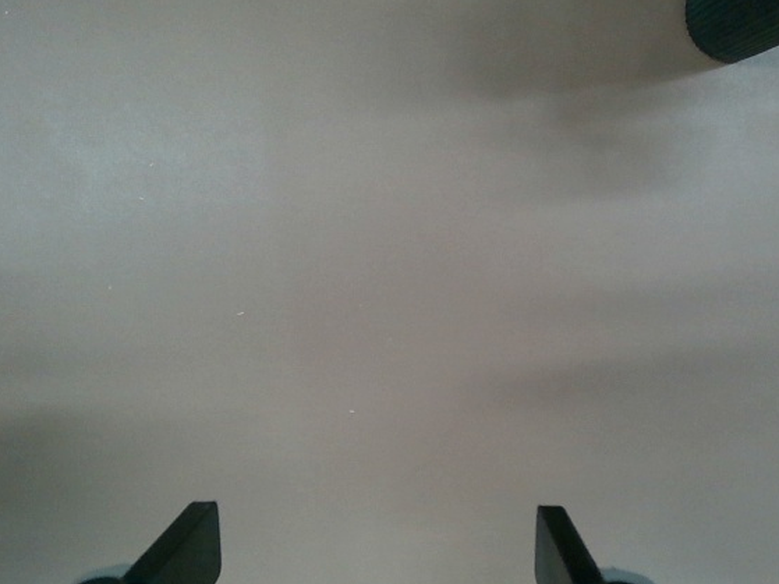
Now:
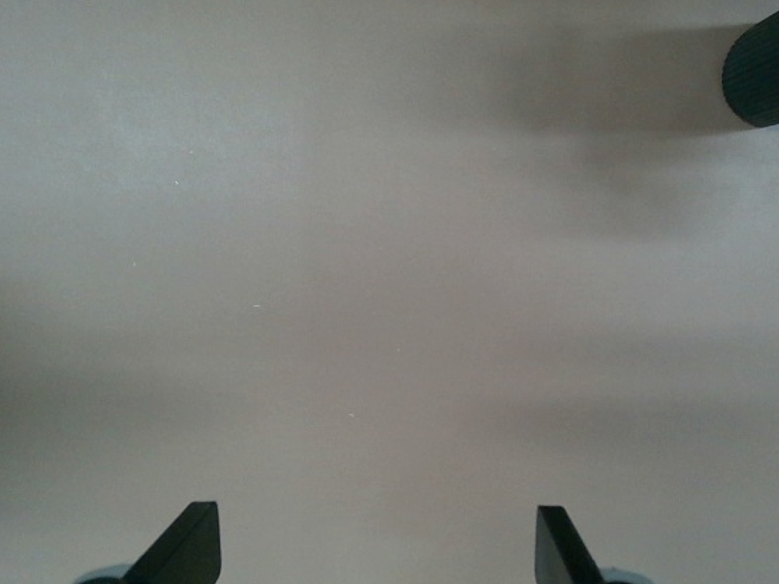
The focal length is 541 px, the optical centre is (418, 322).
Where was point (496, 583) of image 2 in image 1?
[520, 560]
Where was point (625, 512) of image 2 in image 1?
[640, 472]
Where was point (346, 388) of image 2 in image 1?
[342, 384]
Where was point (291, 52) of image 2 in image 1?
[239, 47]
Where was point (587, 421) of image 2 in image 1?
[590, 386]
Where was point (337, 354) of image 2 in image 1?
[329, 352]
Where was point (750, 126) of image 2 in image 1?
[720, 63]
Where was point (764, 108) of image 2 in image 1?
[732, 42]
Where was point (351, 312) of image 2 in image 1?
[338, 308]
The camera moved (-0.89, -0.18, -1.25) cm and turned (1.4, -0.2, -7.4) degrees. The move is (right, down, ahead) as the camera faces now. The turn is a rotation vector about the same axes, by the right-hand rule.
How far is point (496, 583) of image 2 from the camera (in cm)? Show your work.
In image 1: (520, 560)
Lens distortion: small
Without the rotation = (520, 560) rotated by (-1.4, 0.2, 7.4) degrees = (490, 588)
Shift in x = 490 − 496 = -6 px, too small to triangulate
Depth by eye ≈ 62.1 cm
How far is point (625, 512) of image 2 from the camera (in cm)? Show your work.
In image 1: (640, 472)
Lens distortion: small
Without the rotation = (640, 472) rotated by (-1.4, 0.2, 7.4) degrees = (622, 514)
Shift in x = 622 − 625 = -3 px, too small to triangulate
Depth by eye ≈ 60.5 cm
